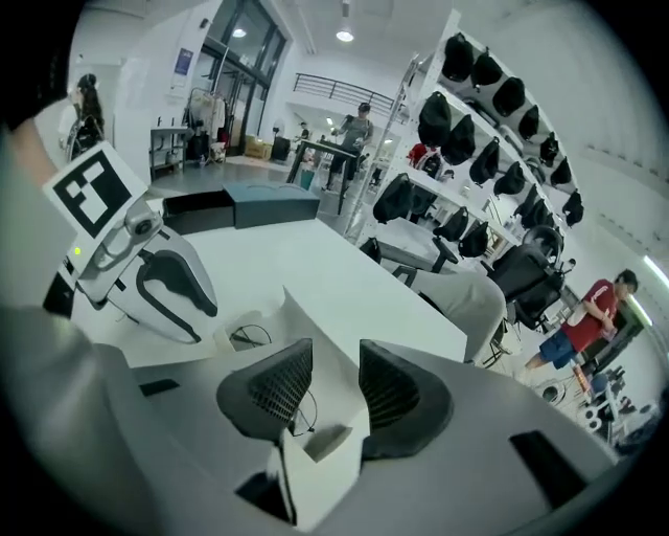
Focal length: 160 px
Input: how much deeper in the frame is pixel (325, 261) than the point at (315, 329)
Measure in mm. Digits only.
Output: 132
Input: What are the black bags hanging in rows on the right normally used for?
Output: Carrying belongings
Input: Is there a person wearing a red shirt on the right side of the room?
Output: Yes, a person in a red shirt is standing on the right side.
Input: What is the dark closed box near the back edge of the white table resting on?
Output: The dark box is resting on the white table.
